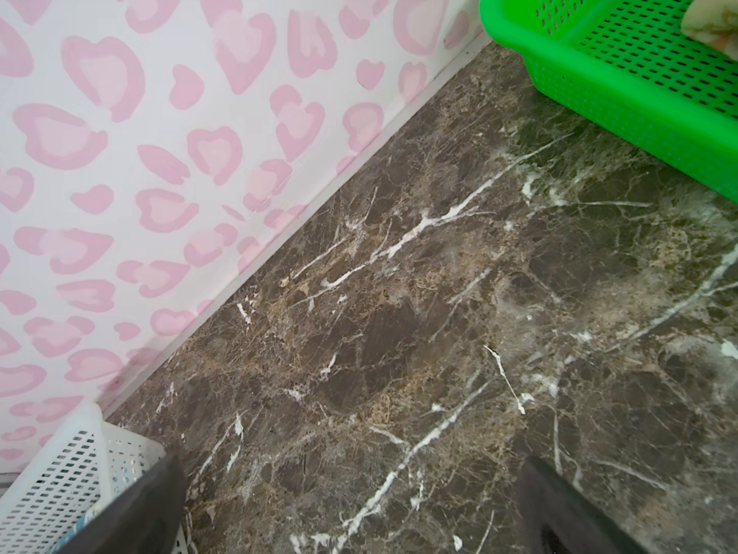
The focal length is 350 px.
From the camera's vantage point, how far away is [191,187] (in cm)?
38.6

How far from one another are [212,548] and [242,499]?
0.190 ft

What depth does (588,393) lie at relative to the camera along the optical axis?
258 mm

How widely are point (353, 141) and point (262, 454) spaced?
1.196ft

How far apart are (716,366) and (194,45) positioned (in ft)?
1.50

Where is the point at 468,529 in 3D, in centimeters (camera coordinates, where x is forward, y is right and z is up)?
(26.2, 7.3, -17.5)

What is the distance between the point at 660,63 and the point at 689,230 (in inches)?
5.63

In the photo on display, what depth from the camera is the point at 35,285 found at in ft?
1.21

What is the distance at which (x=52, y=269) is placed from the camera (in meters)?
0.37

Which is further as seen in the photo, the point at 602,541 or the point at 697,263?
the point at 697,263

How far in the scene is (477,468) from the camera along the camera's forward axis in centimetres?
27.3

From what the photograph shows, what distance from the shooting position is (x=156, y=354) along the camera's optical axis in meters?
0.53

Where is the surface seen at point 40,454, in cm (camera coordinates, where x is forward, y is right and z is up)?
(37.1, -37.5, -19.0)

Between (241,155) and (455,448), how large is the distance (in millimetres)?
353

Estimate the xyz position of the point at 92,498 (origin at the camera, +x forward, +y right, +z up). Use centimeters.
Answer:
(42.5, -35.9, -26.8)

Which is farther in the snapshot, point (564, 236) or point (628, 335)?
point (564, 236)

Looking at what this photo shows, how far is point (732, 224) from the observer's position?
25.4cm

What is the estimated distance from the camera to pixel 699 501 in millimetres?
218

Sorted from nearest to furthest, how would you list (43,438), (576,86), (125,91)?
1. (576,86)
2. (125,91)
3. (43,438)

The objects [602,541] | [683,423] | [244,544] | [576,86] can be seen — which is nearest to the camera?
[602,541]

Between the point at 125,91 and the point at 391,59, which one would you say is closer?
the point at 125,91

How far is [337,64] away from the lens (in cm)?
37.8

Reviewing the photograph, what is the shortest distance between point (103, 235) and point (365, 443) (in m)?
0.35
